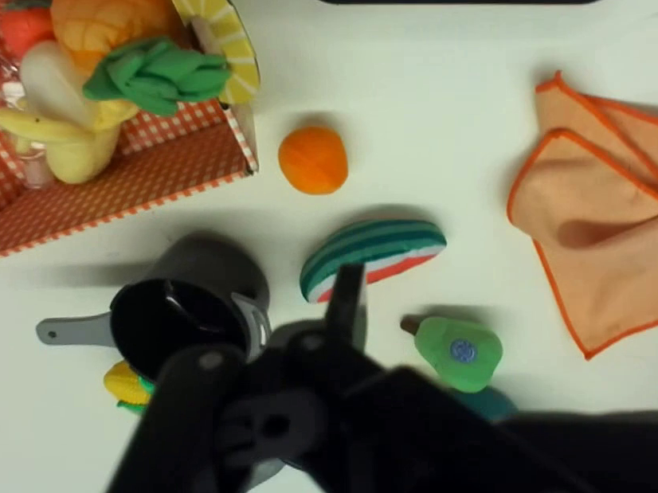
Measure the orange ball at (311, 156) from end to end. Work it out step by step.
Actual size ≈ 5.2 cm
Edge pixels: (307, 128), (318, 194)
Size in pixels = √((318 - 307)² + (194 - 128)²) = 67 px
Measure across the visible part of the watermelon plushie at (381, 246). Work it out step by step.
Actual size ≈ 12.4 cm
Edge pixels: (300, 277), (435, 226)
Size in pixels = √((435 - 300)² + (277 - 226)²) = 144 px
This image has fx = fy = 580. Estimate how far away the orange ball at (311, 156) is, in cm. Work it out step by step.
Distance = focal length × actual size / size in pixels = 580 × 5.2 / 67 = 45.0 cm
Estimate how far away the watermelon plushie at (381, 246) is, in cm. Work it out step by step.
Distance = focal length × actual size / size in pixels = 580 × 12.4 / 144 = 49.9 cm
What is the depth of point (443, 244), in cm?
50.2
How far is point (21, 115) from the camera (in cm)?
37.1
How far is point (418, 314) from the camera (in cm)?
56.3
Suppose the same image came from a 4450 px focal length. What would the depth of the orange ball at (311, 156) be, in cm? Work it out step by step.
Distance = focal length × actual size / size in pixels = 4450 × 5.2 / 67 = 345.4 cm
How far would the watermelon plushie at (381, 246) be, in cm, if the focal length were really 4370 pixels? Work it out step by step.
Distance = focal length × actual size / size in pixels = 4370 × 12.4 / 144 = 376.3 cm
